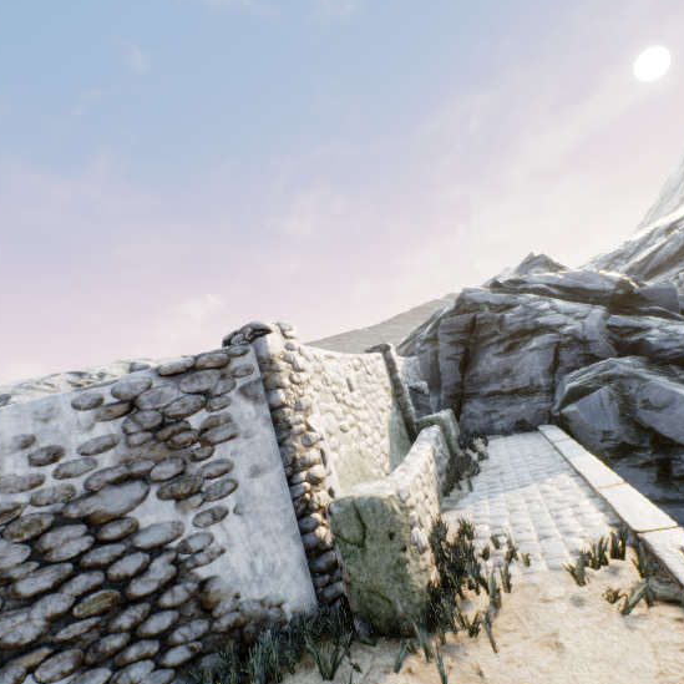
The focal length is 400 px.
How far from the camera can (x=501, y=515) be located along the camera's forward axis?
5571 millimetres

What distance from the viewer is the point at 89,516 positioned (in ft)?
12.1

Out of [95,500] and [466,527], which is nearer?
[95,500]

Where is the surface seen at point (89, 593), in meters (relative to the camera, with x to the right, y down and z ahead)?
(-2.25, 2.24, 3.57)

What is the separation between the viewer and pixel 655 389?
8.52 m

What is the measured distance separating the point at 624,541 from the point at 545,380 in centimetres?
728

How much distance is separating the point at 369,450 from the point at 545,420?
18.9 ft

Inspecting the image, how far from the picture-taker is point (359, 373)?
769cm

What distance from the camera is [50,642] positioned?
343 cm

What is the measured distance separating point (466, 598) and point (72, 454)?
156 inches

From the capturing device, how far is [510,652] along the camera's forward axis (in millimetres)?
2989

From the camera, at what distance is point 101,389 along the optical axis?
13.0 feet

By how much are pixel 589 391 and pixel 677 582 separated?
7.03 metres

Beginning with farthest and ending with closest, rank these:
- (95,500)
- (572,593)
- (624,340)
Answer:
(624,340), (95,500), (572,593)

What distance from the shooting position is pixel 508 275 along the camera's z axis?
18.8 meters

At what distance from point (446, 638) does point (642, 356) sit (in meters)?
9.37

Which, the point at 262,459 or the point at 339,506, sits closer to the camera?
the point at 339,506

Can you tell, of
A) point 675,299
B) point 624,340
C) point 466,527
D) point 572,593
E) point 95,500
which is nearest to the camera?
point 572,593

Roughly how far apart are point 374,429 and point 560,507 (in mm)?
3147

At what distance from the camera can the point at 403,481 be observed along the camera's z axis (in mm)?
4106

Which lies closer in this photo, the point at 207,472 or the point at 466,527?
the point at 207,472

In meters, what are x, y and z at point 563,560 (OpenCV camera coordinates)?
(2.20, 2.16, 4.01)

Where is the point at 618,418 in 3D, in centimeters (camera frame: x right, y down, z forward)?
(598, 165, 869)
